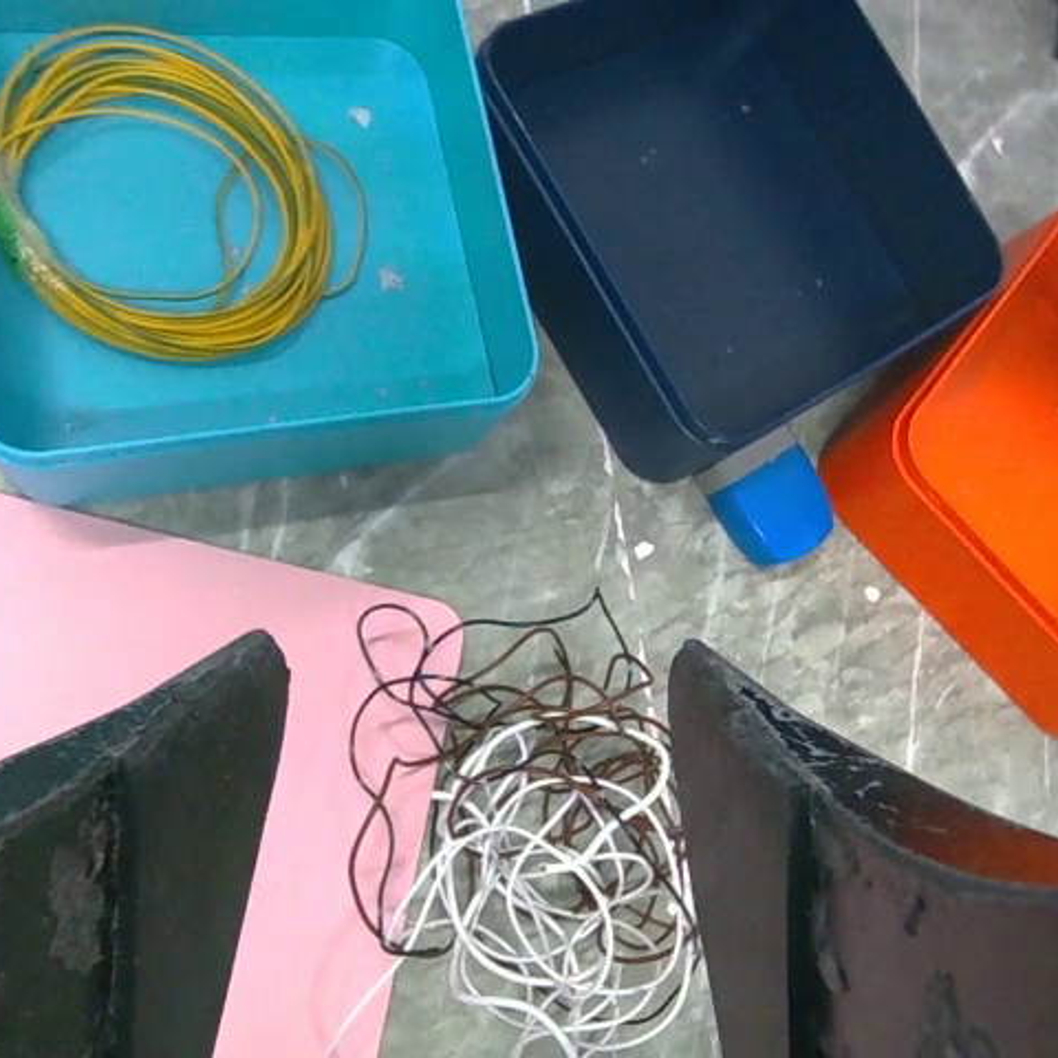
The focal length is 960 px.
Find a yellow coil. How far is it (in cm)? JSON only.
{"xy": [109, 71], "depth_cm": 35.2}
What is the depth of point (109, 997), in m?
0.083
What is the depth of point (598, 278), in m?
0.350
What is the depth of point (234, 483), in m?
0.346
